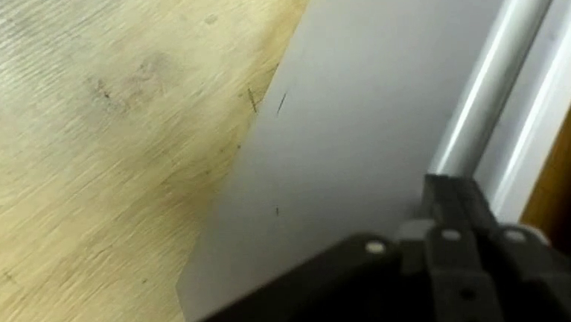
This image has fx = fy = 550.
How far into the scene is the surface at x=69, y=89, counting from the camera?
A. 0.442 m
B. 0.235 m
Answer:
A
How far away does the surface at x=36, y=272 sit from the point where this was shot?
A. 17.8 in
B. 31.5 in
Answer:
A
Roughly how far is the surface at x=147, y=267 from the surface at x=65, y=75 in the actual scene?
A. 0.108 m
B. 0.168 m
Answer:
B
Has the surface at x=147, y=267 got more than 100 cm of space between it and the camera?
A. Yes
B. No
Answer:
B
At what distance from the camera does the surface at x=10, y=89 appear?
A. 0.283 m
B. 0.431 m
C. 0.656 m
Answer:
B
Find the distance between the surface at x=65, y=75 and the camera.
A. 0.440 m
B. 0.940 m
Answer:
A
